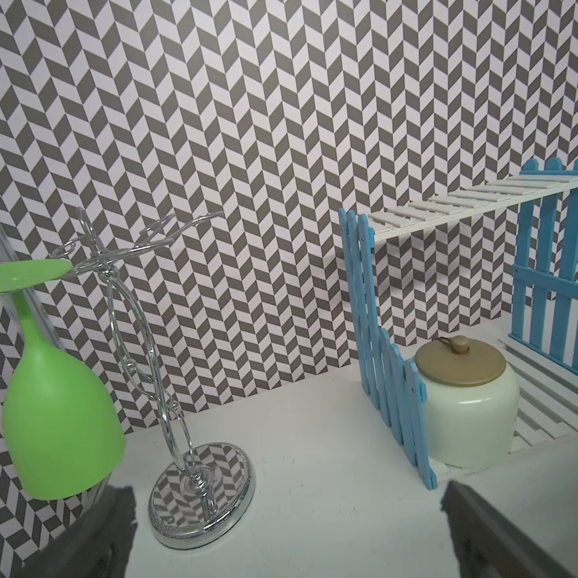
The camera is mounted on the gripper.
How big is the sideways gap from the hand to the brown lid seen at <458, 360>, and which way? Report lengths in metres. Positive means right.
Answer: 0.222
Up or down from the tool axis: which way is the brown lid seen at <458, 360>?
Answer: down
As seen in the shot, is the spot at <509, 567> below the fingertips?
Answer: yes
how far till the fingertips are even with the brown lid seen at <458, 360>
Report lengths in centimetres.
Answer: 26.1
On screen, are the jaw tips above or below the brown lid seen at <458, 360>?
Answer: below
